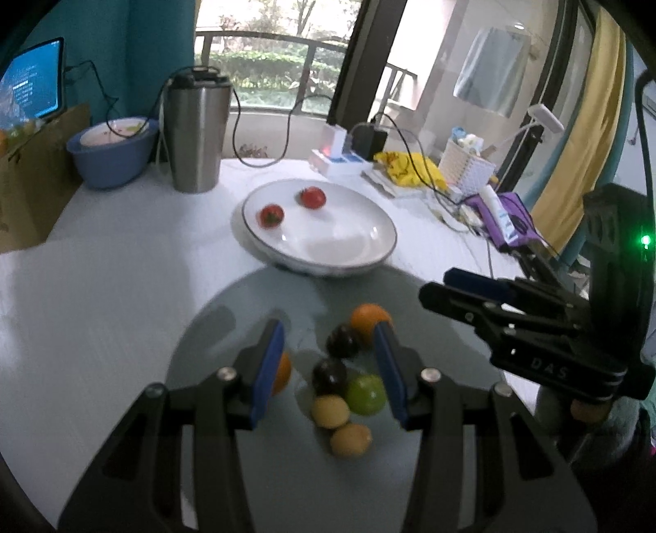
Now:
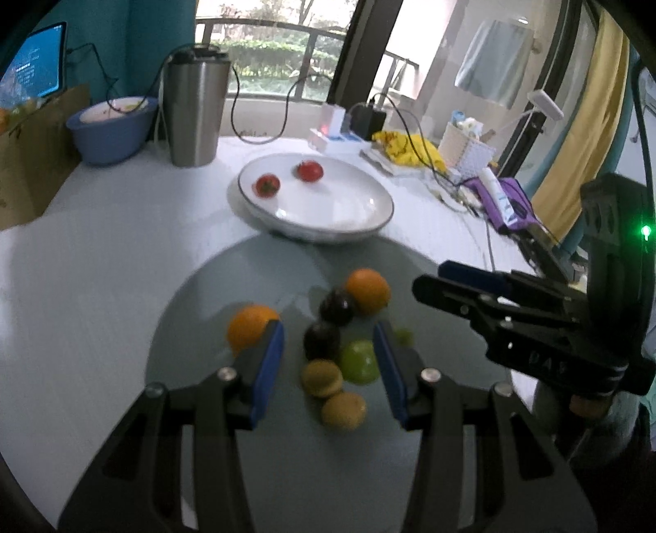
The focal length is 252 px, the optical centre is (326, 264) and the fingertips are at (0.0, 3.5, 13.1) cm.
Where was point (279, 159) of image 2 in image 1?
[281, 186]
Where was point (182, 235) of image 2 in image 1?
[188, 267]
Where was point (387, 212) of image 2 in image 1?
[390, 241]
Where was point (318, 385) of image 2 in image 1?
[326, 417]
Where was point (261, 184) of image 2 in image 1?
[265, 215]
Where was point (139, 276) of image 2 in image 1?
[148, 309]
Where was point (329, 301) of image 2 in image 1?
[335, 336]
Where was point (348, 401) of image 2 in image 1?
[354, 432]
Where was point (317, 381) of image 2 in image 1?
[325, 412]
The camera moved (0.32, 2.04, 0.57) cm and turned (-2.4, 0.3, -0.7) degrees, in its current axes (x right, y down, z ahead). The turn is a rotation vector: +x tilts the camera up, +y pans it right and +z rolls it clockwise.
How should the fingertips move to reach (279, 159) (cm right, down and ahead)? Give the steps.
In image 1: (281, 186)
Lens distortion: too large to triangulate
Depth: about 30.7 cm
Right of the camera: about -6.2 cm
Down from the camera: about -13.8 cm
From the fingertips = (right, down, depth) - fingertips = (-6.2, -13.8, 30.7) - (0.0, 3.5, 13.1) = (-6.2, -17.3, 17.6) cm
Is that point where the fingertips would close? no
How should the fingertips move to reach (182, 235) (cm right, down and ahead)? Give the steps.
In image 1: (188, 267)
Lens distortion: too large to triangulate
Depth: about 20.9 cm
Right of the camera: about -13.6 cm
Down from the camera: about -2.7 cm
From the fingertips = (right, down, depth) - fingertips = (-13.6, -2.7, 20.9) - (0.0, 3.5, 13.1) = (-13.6, -6.2, 7.8) cm
Is that point where the fingertips would close? no
